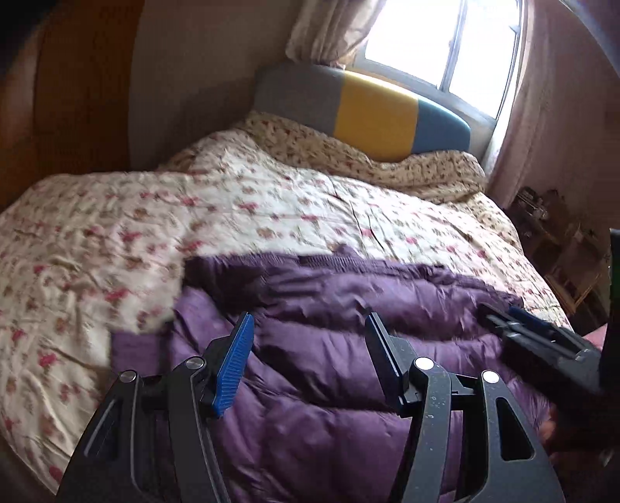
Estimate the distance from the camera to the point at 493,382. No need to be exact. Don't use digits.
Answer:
Six centimetres.
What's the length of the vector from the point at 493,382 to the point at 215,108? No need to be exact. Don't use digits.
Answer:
One hundred fifty centimetres.
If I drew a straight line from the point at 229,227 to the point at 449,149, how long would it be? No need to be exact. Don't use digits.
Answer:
One hundred eighteen centimetres.
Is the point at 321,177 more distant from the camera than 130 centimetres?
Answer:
No.
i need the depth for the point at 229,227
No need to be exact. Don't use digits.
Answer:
Thirty-two centimetres.
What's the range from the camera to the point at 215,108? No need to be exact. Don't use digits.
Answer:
One hundred nine centimetres.
